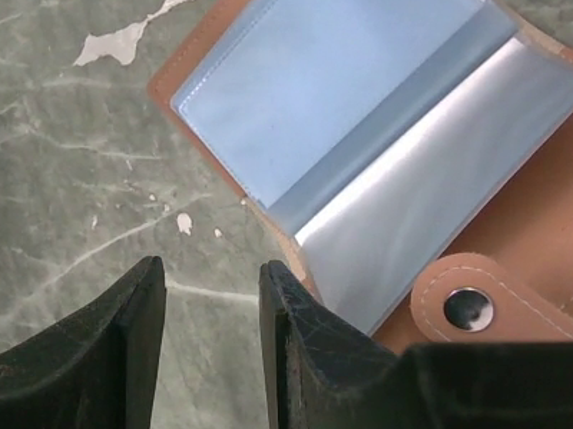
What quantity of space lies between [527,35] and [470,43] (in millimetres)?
16

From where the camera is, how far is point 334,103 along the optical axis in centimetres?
18.4

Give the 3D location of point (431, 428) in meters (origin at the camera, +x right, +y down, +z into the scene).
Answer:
(0.009, 0.014, 0.038)

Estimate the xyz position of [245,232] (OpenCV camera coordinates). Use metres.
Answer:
(-0.016, 0.007, 0.212)

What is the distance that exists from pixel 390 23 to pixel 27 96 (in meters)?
0.170

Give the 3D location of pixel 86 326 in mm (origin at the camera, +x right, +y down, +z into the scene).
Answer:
(-35, 20, 95)

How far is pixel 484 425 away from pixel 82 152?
9.20 inches

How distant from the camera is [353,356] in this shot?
3.21 inches

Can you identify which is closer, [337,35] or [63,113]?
[337,35]

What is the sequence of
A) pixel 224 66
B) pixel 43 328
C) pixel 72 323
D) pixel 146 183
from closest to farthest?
pixel 72 323 → pixel 224 66 → pixel 146 183 → pixel 43 328

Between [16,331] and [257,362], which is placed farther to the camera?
[16,331]

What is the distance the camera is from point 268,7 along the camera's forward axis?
191 mm

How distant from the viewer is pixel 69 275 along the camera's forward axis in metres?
0.247

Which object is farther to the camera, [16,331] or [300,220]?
[16,331]

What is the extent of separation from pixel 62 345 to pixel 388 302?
0.078m

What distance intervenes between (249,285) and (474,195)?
0.102 metres

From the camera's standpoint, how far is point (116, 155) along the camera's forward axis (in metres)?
0.233

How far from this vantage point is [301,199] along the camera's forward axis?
0.623 feet

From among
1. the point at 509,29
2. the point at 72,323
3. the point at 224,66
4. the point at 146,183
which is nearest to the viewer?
the point at 72,323

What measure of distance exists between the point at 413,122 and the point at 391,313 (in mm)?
64

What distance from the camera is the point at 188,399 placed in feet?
0.741

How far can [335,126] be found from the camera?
184 millimetres

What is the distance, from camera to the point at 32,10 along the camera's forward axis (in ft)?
0.813
